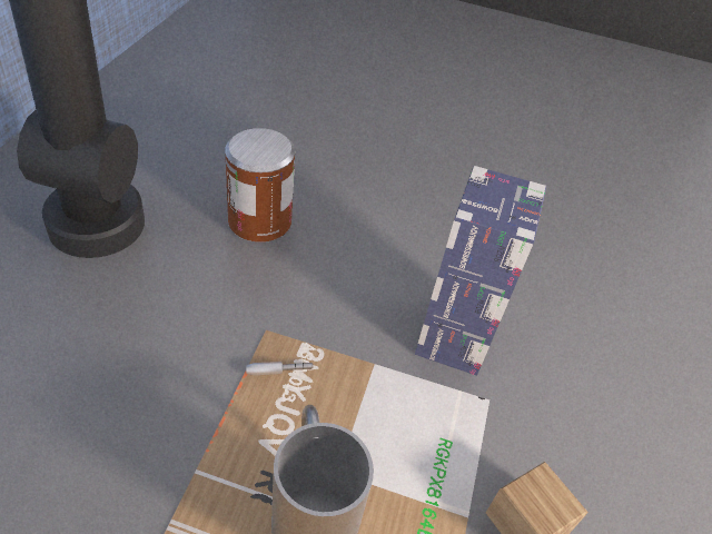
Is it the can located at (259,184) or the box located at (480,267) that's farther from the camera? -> the can
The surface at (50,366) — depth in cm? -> 61.7 centimeters
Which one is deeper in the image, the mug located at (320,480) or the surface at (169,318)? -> the surface at (169,318)
